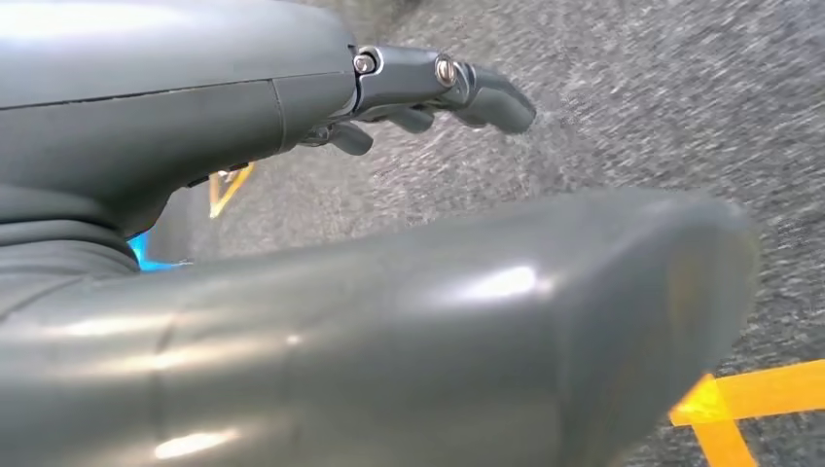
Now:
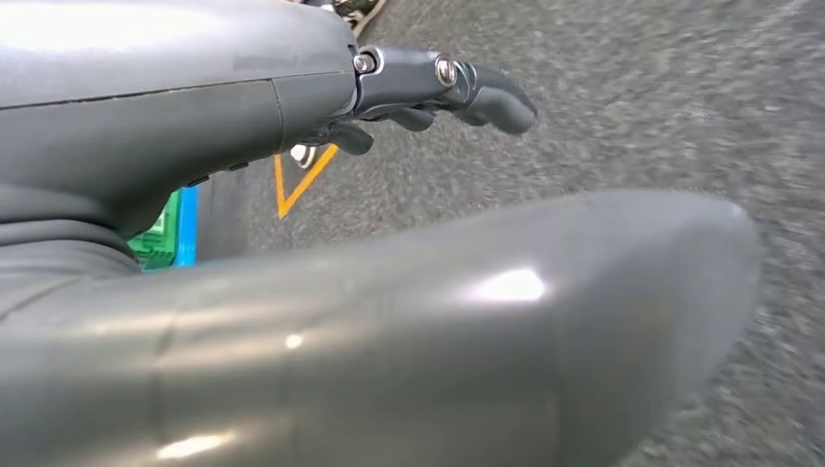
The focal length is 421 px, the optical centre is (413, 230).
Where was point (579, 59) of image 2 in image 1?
[585, 40]
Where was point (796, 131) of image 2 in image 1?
[803, 125]
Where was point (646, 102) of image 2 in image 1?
[653, 88]
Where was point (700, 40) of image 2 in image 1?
[713, 26]
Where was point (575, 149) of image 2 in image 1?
[577, 133]
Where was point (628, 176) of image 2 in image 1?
[631, 163]
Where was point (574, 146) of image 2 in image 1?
[576, 130]
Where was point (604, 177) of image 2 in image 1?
[606, 163]
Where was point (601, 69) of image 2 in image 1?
[608, 52]
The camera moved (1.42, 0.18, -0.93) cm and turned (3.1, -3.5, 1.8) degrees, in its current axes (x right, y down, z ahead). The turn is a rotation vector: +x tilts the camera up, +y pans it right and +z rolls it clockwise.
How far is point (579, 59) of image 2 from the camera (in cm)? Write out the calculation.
Match in image 1: (585, 40)
Lens distortion: small
With the camera's turn undone = (585, 40) rotated by (-3.1, 3.5, -1.8) degrees = (606, 57)
Shift in x = 606 - 579 = 27 px
Pixels from centre = 606 - 413 = 193 px
Depth = (focal length * move right - pixels from centre * move ahead) / shift = (421 * 1.42 - 193 * (-0.93)) / 27 = (597.82 - (-179.49)) / 27 = 777.31 / 27 = 28.8 cm
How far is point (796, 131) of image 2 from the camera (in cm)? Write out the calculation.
Match in image 1: (803, 125)
Lens distortion: small
With the camera's turn undone = (803, 125) rotated by (-3.1, 3.5, -1.8) degrees = (845, 130)
Shift in x = 845 - 796 = 49 px
Pixels from centre = 845 - 413 = 432 px
Depth = (focal length * move right - pixels from centre * move ahead) / shift = (421 * 1.42 - 432 * (-0.93)) / 49 = (597.82 - (-401.76)) / 49 = 999.58 / 49 = 20.4 cm
